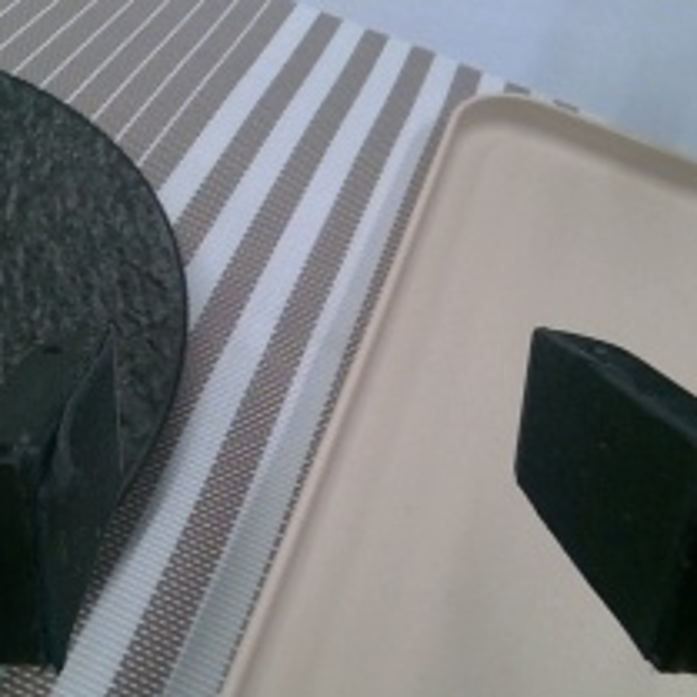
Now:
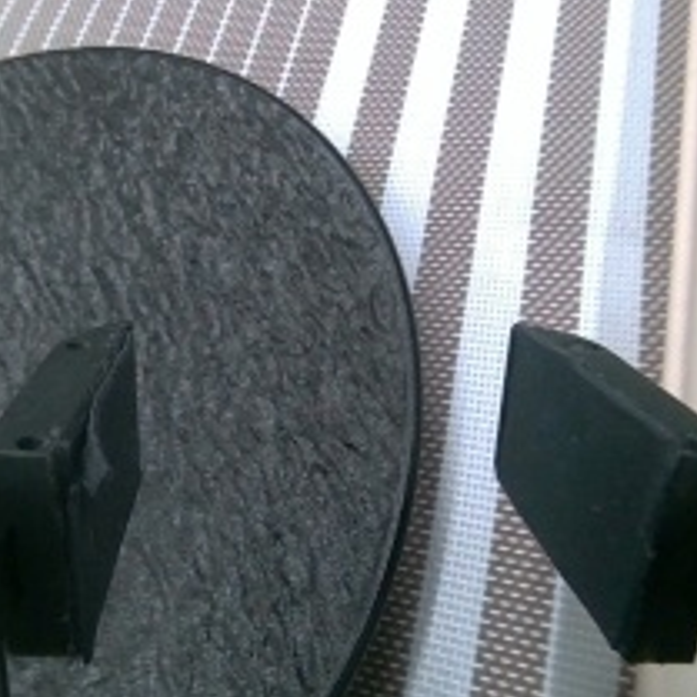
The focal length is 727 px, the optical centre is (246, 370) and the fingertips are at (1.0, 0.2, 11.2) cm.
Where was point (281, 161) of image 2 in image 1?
[126, 213]
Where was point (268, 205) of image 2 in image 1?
[107, 238]
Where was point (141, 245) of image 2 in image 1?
out of view
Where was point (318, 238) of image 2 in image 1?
[136, 273]
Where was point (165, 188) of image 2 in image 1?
[29, 197]
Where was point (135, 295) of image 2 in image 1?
out of view
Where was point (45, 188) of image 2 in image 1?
out of view
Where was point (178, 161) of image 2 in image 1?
[47, 183]
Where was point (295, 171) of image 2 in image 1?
[134, 223]
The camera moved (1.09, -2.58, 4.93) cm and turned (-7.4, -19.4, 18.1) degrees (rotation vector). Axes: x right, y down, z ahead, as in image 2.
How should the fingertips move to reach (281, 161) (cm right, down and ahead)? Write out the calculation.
Match in image 1: (126, 213)
Lens distortion: small
With the camera's turn undone = (126, 213) rotated by (7.4, 19.4, -18.1) degrees = (311, 122)
Shift in y = 122 - 161 = -39 px
Pixels from centre = 122 - 370 = -248 px
Depth = (focal length * move down - pixels from centre * move ahead) / shift = (727 * (-2.58) - (-248) * 4.93) / (-39) = (-1875.66 - (-1222.64)) / (-39) = -653.02 / (-39) = 16.7 cm
Right of the camera = (x - centre x) * depth / focal length = (281 - 246) * 16.7 / 727 = 0.8 cm
Down from the camera = (y - centre y) * depth / focal length = (161 - 370) * 16.7 / 727 = -4.8 cm
From the fingertips = (right, down, depth) - fingertips = (0.8, -4.8, 16.7) - (1.0, 0.2, 11.2) = (-0.2, -5.0, 5.5) cm
Between the fingers? no
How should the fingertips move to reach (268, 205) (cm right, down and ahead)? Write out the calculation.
Match in image 1: (107, 238)
Lens distortion: small
With the camera's turn undone = (107, 238) rotated by (7.4, 19.4, -18.1) degrees = (302, 154)
Shift in y = 154 - 205 = -51 px
Pixels from centre = 154 - 370 = -216 px
Depth = (focal length * move down - pixels from centre * move ahead) / shift = (727 * (-2.58) - (-216) * 4.93) / (-51) = (-1875.66 - (-1064.88)) / (-51) = -810.78 / (-51) = 15.9 cm
Right of the camera = (x - centre x) * depth / focal length = (268 - 246) * 15.9 / 727 = 0.5 cm
Down from the camera = (y - centre y) * depth / focal length = (205 - 370) * 15.9 / 727 = -3.6 cm
From the fingertips = (right, down, depth) - fingertips = (0.5, -3.6, 15.9) - (1.0, 0.2, 11.2) = (-0.5, -3.8, 4.7) cm
Between the fingers? no
